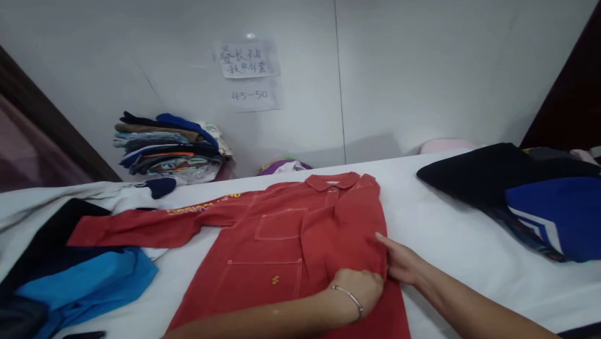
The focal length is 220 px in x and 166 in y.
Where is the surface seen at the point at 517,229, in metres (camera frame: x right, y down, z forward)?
(0.515, 0.188, 0.476)

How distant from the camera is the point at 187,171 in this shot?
1215mm

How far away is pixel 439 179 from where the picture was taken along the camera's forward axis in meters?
0.72

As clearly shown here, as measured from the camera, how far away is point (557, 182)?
475mm

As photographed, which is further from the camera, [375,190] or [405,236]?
[375,190]

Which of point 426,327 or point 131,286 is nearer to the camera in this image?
point 426,327

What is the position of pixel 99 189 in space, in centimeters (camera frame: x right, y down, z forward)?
(-59.2, 8.5, 70.4)

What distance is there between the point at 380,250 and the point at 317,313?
240mm

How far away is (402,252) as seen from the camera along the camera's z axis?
1.225 feet

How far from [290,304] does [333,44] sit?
1531mm

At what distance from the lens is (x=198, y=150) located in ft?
3.97

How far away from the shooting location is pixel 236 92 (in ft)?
4.56

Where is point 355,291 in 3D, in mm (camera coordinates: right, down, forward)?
(78, 231, 289)

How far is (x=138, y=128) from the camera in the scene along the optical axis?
1.18m

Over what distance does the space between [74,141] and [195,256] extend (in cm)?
168.9

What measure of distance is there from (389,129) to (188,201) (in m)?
1.39

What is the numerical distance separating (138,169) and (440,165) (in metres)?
1.39

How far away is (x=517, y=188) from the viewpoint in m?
0.50

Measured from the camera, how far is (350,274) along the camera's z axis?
31.8 cm

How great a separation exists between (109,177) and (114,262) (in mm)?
1622

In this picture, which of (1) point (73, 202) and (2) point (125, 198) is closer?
(1) point (73, 202)

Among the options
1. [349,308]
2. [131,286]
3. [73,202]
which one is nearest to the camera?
[349,308]

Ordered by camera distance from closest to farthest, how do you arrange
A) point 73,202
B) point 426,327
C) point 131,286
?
point 426,327, point 131,286, point 73,202
